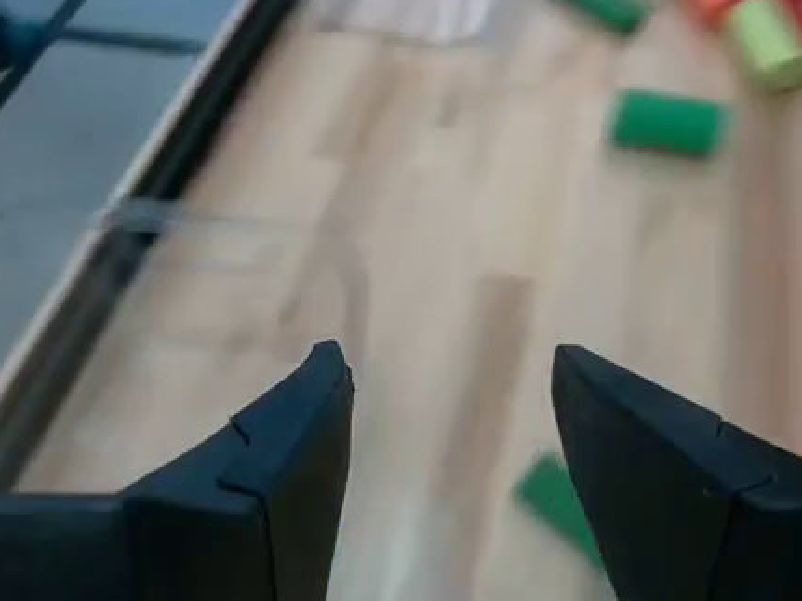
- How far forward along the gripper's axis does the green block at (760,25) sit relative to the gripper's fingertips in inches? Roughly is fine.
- 12in
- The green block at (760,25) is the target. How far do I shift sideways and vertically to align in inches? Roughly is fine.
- 9in to the right / 3in up
